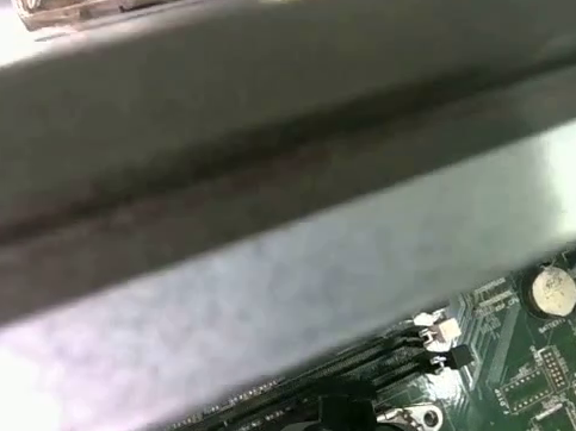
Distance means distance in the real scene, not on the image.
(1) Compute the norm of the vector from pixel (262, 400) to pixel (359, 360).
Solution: about 37 mm
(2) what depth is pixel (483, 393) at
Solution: about 174 mm
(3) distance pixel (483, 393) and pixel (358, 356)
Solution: about 52 mm
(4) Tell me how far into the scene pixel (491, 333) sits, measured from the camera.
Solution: about 180 mm
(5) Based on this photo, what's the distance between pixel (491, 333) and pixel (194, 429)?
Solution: about 116 mm
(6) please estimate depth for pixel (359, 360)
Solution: about 171 mm
